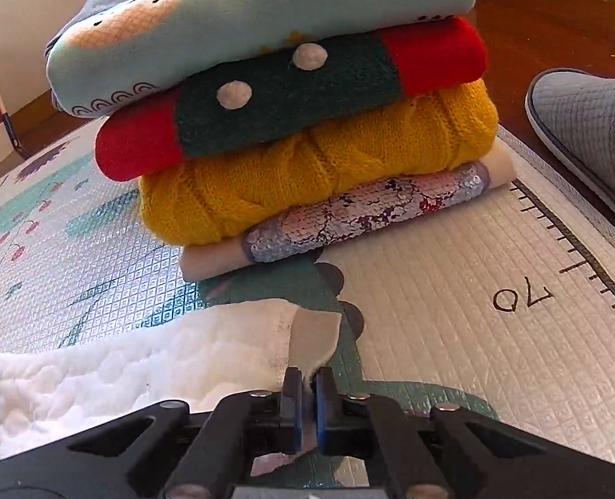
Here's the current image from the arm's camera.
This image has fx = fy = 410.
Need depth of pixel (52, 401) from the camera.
18.1 centimeters
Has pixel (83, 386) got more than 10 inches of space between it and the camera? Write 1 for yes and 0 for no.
0
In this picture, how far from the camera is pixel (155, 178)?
20.0 centimeters
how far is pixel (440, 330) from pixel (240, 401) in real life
10.8 centimeters
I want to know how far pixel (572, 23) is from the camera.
49.9 centimeters
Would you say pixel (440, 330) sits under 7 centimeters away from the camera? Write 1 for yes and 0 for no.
0
